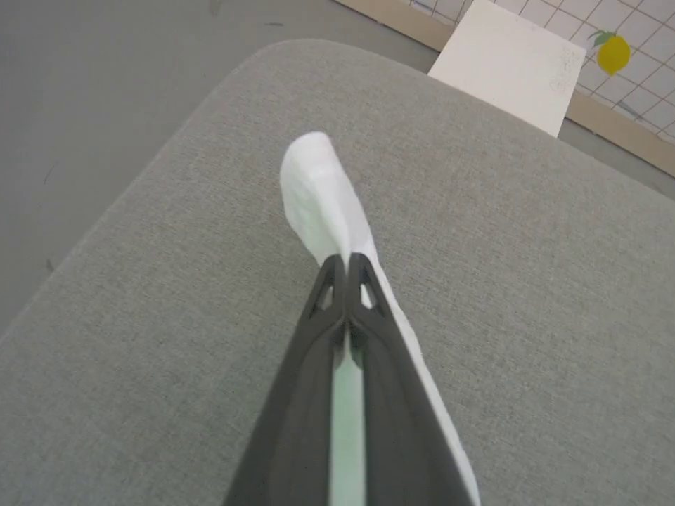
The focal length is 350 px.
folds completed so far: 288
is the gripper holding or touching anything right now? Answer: yeah, its tips look closed on a piece of thin, soft white material, like cloth or tissue.
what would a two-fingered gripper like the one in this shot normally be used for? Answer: it's normally used for grabbing, holding and moving things.
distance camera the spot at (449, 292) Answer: roughly 8.1 in
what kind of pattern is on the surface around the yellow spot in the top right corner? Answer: it's a white surface with a grid of thin brownish lines.
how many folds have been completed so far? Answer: 288 folds have been completed so far.
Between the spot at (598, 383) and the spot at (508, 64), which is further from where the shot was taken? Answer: the spot at (508, 64)
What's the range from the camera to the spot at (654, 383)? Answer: roughly 7.5 in
